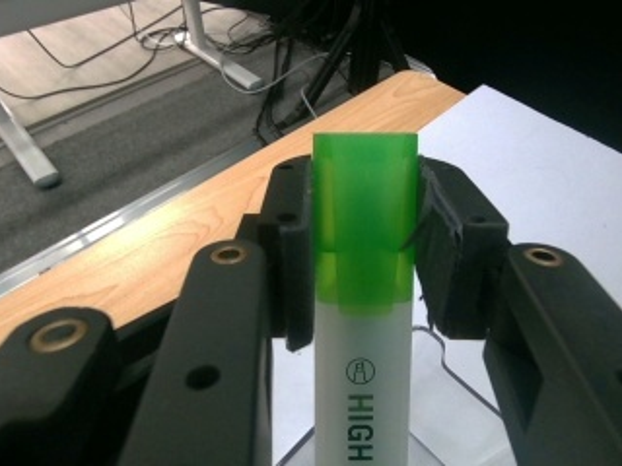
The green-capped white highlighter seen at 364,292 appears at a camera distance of 92 mm.
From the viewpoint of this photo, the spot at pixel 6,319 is 300 mm away.
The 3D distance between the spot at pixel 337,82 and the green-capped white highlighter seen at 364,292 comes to 1680 mm.
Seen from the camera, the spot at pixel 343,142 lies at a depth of 92 mm.
